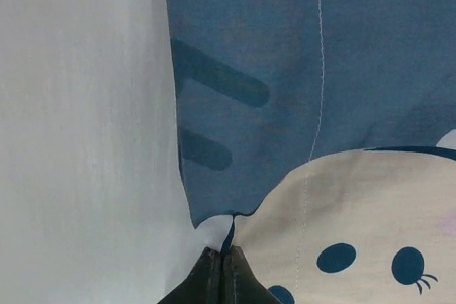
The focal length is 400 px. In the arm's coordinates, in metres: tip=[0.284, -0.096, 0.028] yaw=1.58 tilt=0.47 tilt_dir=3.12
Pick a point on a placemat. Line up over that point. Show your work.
Placemat: pixel (347, 85)
Going straight down, the gripper lands at: (222, 242)
Offset right in the picture ≈ 0.043 m
Offset up in the picture ≈ 0.062 m
Picture right, in the arm's axes = (cos(yaw), sin(yaw)) = (cos(1.58), sin(1.58)) = (-0.009, 1.000)
Picture up, in the arm's axes = (-sin(yaw), cos(yaw)) = (-1.000, -0.009)
Move = offset right * picture right + offset up * picture up = 0.043 * (-0.009, 1.000) + 0.062 * (-1.000, -0.009) = (-0.062, 0.042) m
Goal = tip + move = (0.284, -0.096) + (-0.062, 0.042) = (0.222, -0.054) m
Distance to move = sqrt((-0.062)^2 + 0.042^2) = 0.075 m
Lined up before the move (within 0.02 m)? 0.075 >= 0.02, so no
